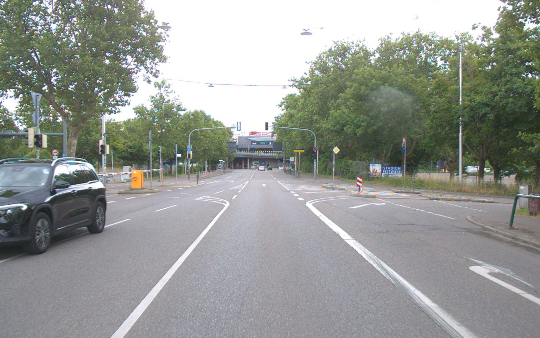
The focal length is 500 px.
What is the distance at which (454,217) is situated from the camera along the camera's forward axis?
1673 cm

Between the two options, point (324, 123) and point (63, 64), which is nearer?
point (63, 64)

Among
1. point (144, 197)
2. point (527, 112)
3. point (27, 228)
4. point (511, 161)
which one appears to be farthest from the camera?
point (511, 161)

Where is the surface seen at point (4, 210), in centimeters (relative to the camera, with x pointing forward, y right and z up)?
(884, -467, -69)

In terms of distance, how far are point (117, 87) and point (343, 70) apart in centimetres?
4016

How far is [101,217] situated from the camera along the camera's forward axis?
39.0ft

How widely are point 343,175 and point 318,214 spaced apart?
47.5 meters

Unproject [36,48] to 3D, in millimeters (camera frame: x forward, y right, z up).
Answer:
(27914, -13036, 6374)

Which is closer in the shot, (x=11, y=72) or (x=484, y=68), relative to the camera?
(x=11, y=72)

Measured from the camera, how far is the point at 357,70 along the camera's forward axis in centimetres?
5965

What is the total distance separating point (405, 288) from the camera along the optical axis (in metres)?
6.43

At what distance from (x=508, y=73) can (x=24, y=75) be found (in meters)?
32.6

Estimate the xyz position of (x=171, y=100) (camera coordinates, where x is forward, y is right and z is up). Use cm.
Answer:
(6369, -1250, 835)

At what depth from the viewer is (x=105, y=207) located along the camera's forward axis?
11883 millimetres

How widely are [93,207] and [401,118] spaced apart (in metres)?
40.8

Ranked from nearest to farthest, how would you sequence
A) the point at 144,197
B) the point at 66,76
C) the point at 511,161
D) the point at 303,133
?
the point at 144,197 → the point at 66,76 → the point at 511,161 → the point at 303,133

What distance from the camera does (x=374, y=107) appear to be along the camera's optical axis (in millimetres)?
53904

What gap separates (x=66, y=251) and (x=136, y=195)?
1798 cm

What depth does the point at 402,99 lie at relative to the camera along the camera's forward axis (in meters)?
45.6

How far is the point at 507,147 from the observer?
50772mm

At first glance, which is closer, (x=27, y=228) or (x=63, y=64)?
(x=27, y=228)

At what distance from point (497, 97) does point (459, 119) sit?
4420 millimetres

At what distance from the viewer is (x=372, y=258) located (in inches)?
334
